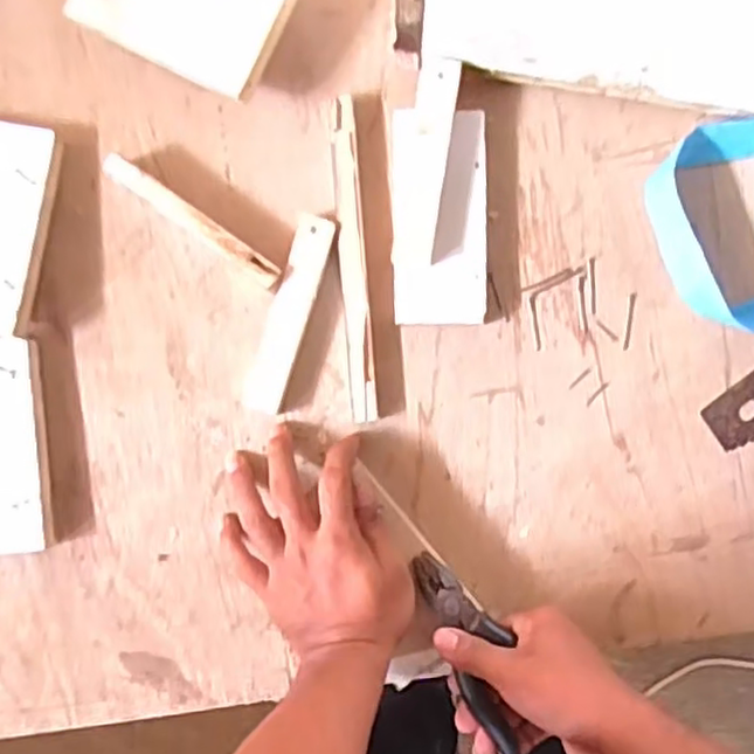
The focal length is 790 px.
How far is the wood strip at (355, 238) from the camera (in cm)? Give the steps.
Edges: (340, 96), (365, 422)
Actual span ≈ 23.6 cm
Span in pixels = √((365 - 340)² + (422 - 96)²) = 327 px
Depth = focal length · actual span / span in pixels = 790 · 23.6 / 327 = 57.0 cm
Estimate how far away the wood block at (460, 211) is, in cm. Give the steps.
Edges: (413, 108), (417, 325)
Actual span ≈ 15.5 cm
Span in pixels = √((417 - 413)² + (325 - 108)²) = 217 px
Depth = focal length · actual span / span in pixels = 790 · 15.5 / 217 = 56.4 cm
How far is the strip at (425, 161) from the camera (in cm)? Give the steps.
Edges: (433, 56), (400, 265)
Actual span ≈ 14.7 cm
Span in pixels = √((433 - 400)² + (265 - 56)²) = 212 px
Depth = focal length · actual span / span in pixels = 790 · 14.7 / 212 = 54.8 cm
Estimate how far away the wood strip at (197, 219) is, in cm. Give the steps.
Edges: (104, 159), (277, 283)
Actual span ≈ 15.2 cm
Span in pixels = √((277 - 104)² + (283 - 159)²) = 213 px
Depth = focal length · actual span / span in pixels = 790 · 15.2 / 213 = 56.4 cm
